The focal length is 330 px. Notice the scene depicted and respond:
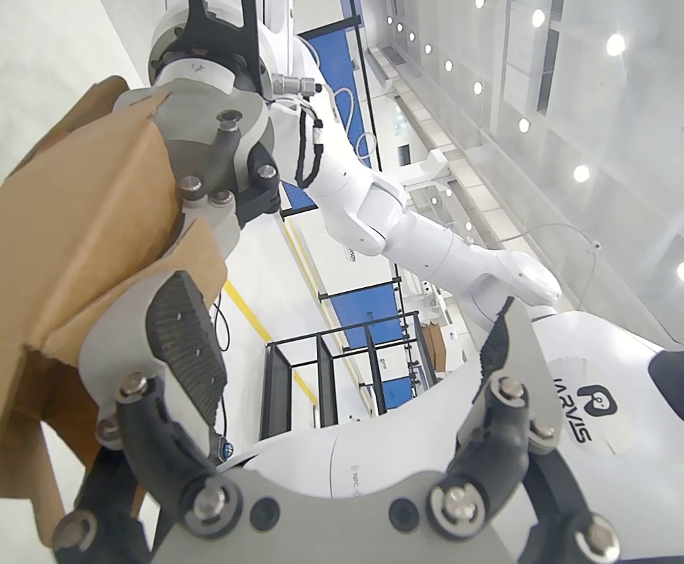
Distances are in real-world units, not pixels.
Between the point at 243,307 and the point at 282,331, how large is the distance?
67.5cm

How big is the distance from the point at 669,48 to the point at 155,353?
4480mm

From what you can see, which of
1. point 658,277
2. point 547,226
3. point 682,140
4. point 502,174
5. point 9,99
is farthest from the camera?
point 502,174

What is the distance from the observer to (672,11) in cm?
251.5

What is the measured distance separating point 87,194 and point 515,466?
0.13 m

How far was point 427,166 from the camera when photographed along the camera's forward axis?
605.8cm

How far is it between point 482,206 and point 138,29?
5.24m

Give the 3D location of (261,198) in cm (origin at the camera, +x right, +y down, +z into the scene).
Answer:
(-3.6, -3.7, 14.4)

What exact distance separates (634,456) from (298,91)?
0.41 meters

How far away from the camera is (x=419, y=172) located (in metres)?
6.12

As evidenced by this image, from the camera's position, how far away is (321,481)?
40.9cm

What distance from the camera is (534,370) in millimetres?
91

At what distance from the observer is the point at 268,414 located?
2.04 meters

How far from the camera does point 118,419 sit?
0.217 ft

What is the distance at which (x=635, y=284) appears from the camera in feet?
12.26

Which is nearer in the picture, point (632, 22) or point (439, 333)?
point (439, 333)

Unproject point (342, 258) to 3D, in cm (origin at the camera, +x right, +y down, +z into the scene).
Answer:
(0.7, -26.9, 382.4)

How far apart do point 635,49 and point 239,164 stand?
181.42 inches

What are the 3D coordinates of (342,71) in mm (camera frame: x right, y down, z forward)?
(5, -1643, 2516)

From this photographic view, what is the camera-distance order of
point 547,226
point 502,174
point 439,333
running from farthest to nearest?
point 502,174, point 547,226, point 439,333

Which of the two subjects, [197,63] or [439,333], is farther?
[439,333]

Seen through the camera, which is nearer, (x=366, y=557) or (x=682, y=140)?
(x=366, y=557)

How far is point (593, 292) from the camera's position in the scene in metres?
4.28
